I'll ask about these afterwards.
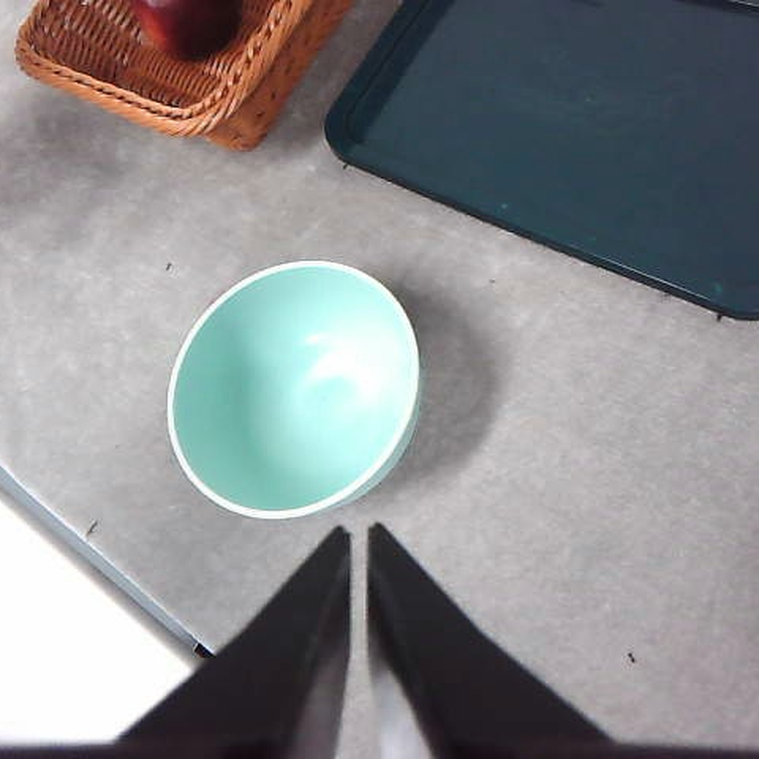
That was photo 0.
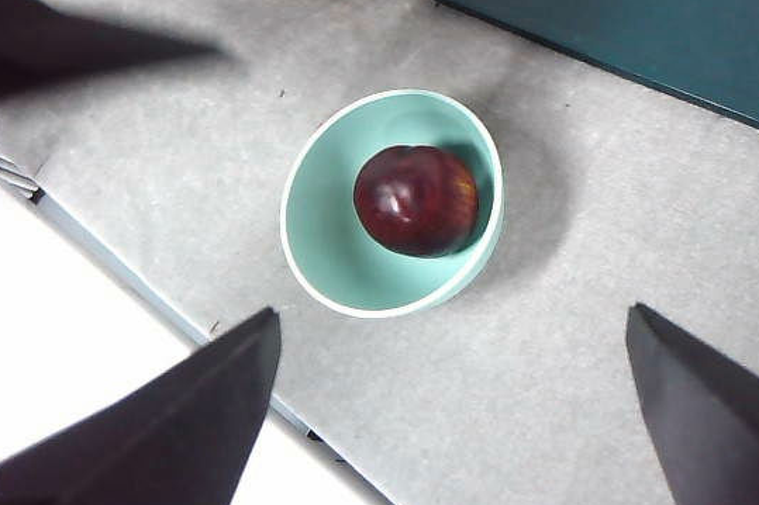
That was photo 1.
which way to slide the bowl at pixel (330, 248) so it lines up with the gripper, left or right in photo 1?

Right.

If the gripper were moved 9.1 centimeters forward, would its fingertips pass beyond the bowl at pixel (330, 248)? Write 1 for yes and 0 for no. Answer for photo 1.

0

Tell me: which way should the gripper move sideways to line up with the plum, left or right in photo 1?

Left.

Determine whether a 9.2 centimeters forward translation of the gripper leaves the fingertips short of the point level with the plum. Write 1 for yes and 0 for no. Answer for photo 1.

1

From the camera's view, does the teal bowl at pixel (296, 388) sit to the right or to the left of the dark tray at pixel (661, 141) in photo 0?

Left.

